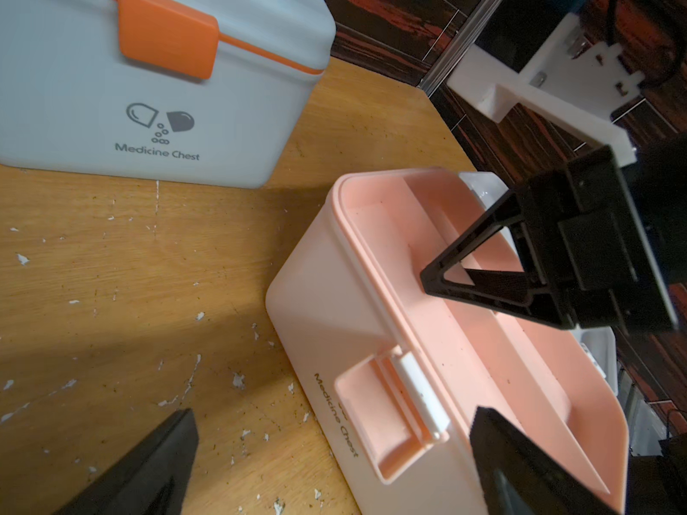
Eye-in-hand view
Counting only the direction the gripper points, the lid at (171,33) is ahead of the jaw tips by 0.123 meters.
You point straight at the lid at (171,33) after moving 0.082 meters left and 0.120 meters up.
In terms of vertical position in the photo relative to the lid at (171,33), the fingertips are further down.
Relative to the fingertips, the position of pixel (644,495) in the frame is lower.
